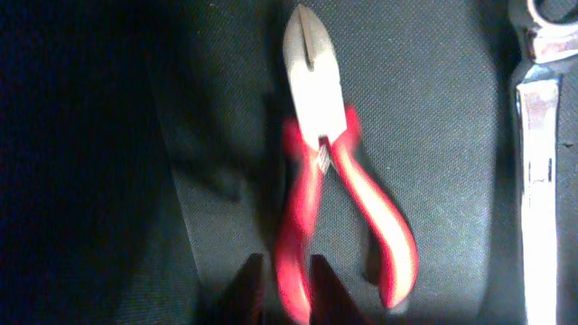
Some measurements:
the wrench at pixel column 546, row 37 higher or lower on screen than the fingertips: higher
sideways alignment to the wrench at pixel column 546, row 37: 6.2 centimetres to the right
